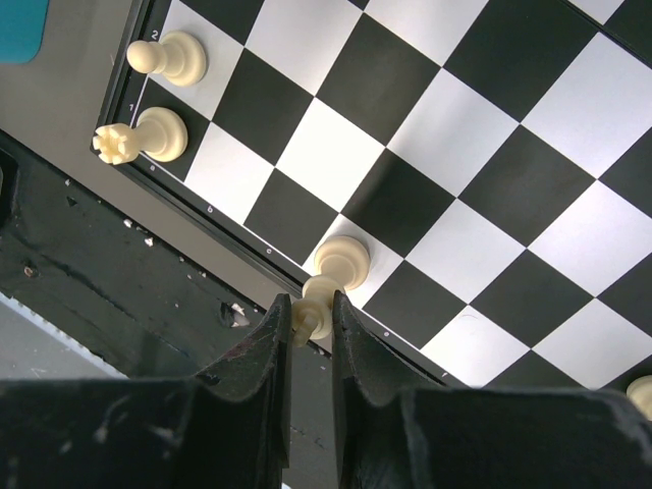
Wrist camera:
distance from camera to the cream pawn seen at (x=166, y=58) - 15.2 centimeters.
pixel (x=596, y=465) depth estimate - 3.0 centimeters.
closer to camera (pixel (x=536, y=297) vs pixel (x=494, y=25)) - Pixel (x=494, y=25).
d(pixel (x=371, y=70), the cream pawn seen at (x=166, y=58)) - 7.9 centimeters.
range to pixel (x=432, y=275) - 17.8 centimeters.
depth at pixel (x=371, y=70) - 15.2 centimeters.
